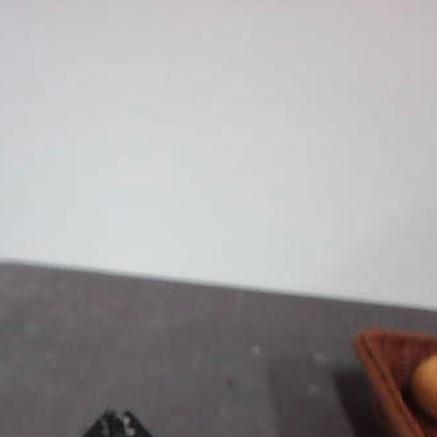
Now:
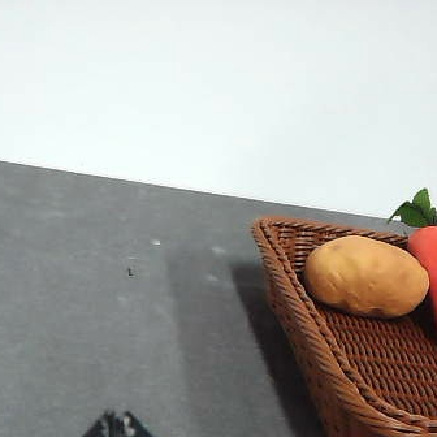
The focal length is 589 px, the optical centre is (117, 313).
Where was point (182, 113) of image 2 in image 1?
[279, 223]
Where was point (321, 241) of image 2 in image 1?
[428, 354]
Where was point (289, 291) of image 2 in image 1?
[393, 413]
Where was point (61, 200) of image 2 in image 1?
[164, 310]
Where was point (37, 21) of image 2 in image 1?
[141, 152]
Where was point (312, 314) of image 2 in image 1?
out of view
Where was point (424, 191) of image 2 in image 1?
out of view
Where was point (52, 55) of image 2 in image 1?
[155, 179]
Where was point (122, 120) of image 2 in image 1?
[221, 232]
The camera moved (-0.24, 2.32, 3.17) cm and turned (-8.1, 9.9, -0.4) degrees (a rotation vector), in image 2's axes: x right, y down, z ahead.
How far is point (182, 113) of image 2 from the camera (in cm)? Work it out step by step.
Same point in image 1: (279, 223)
Lens distortion: small
With the camera's turn undone = (279, 223) rotated by (8.1, -9.9, 0.4) degrees = (178, 140)
Shift in y = 140 - 113 = 27 px
Pixels from centre = 140 - 313 = -173 px
Depth = (focal length * move down - pixels from centre * move ahead) / shift = (589 * 2.32 - (-173) * 3.17) / 27 = (1366.48 - (-548.41)) / 27 = 1914.89 / 27 = 70.9 cm
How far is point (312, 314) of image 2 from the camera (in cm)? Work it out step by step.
Same point in image 1: out of view, so can't triangulate
Estimated depth ~ 35.9 cm
